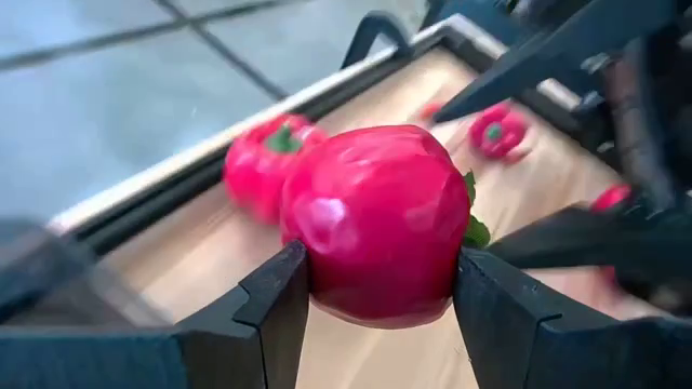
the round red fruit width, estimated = 5.3cm.
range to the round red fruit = 9.0cm.
